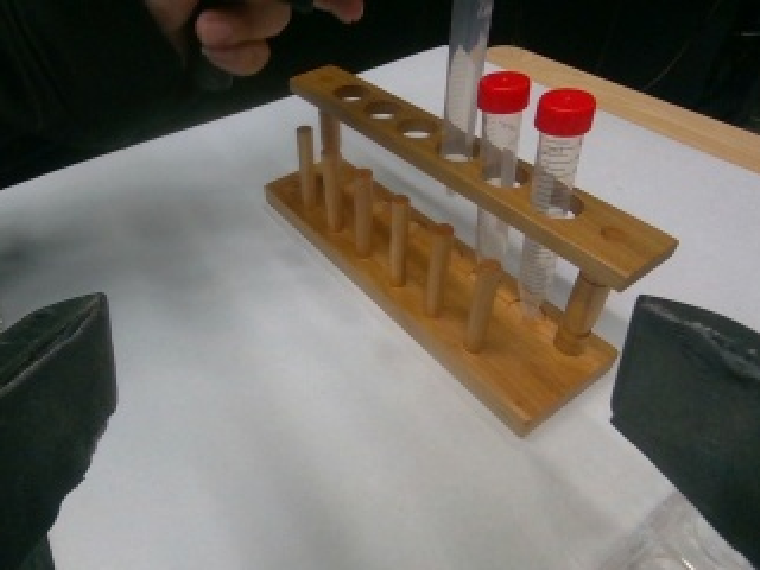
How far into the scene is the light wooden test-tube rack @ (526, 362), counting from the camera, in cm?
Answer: roughly 25 centimeters
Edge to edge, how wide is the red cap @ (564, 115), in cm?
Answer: roughly 2 centimeters
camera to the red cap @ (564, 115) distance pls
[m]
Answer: roughly 0.19 meters
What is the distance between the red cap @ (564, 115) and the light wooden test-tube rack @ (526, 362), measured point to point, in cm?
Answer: roughly 12 centimeters
